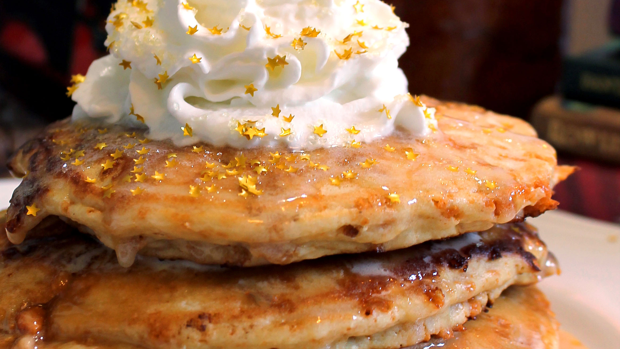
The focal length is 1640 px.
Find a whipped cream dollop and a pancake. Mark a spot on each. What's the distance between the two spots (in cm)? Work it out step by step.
Whipped cream dollop: at (252, 43), depth ≈ 33.4 cm
Pancake: at (208, 307), depth ≈ 30.7 cm
Offset across the image ≈ 5.2 cm
Depth offset = 33.4 - 30.7 = 2.7 cm
Total distance = √(offset across the image² + depth offset²) = √(5.2² + 2.7²) = 5.9 cm
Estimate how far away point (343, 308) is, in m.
0.308
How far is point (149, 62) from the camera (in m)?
0.344
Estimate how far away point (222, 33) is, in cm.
33.9
